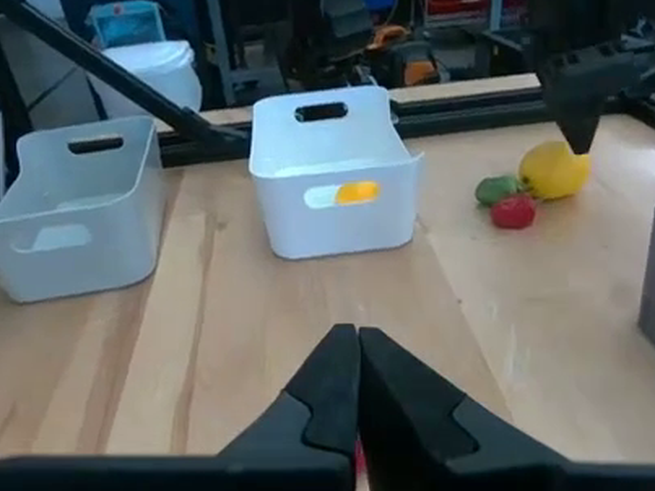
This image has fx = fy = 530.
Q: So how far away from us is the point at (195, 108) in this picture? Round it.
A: ~92 in.
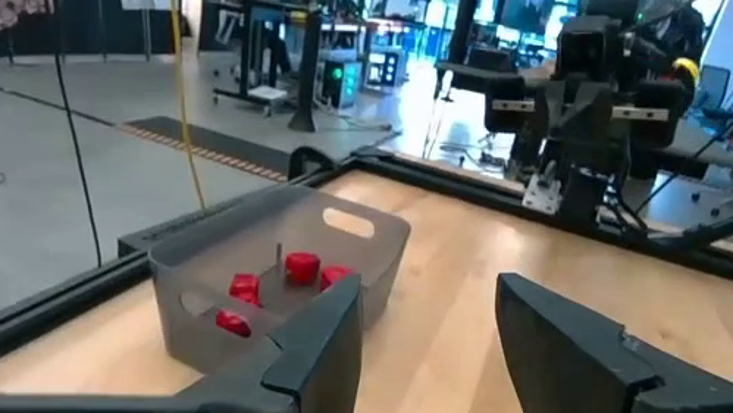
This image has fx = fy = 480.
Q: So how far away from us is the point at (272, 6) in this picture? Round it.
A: ~167 in.
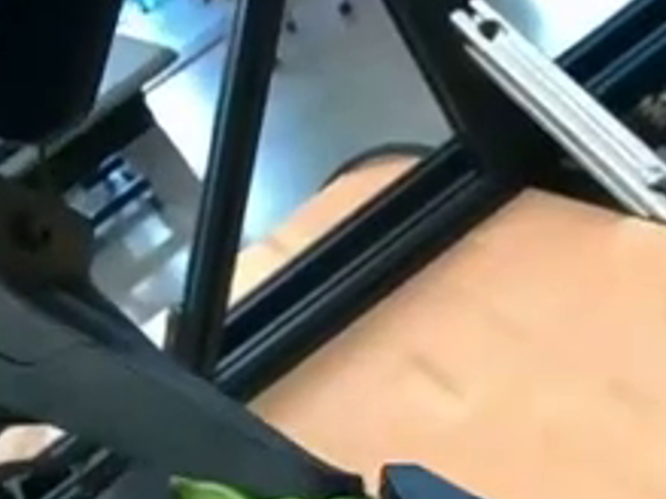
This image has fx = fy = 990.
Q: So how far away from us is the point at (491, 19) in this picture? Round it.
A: ~20 in.
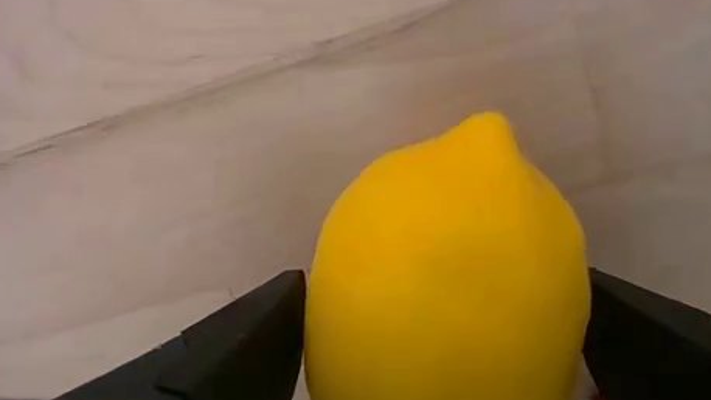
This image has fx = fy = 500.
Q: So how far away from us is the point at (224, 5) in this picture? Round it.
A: ~4 in.
